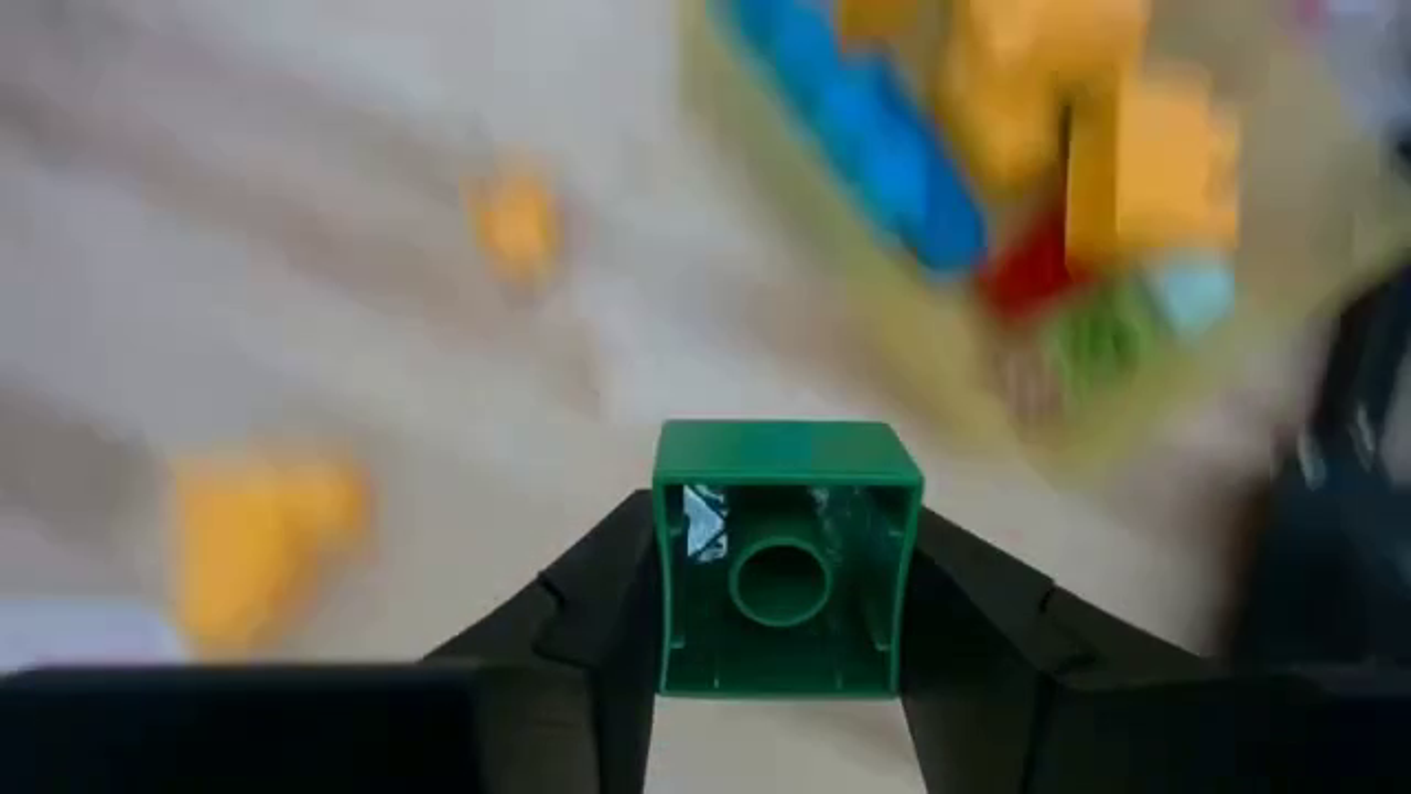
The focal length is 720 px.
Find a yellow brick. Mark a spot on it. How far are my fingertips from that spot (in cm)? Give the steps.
Where the fingertips would meet: pixel (776, 524), depth ≈ 10.9 cm
Yellow brick: pixel (1154, 144), depth ≈ 26.4 cm
Ahead = object depth - fingertip depth = 26.4 - 10.9 = 15.5 cm
Right of the fingertips ≈ 15.5 cm
Down from the fingertips ≈ -11.4 cm
Distance = √(ahead² + right² + down²) = √(15.5² + 15.5² + (-11.4)²) = 24.7 cm
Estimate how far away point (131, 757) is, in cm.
3.5
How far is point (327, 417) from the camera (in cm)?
28.6
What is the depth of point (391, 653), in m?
0.277
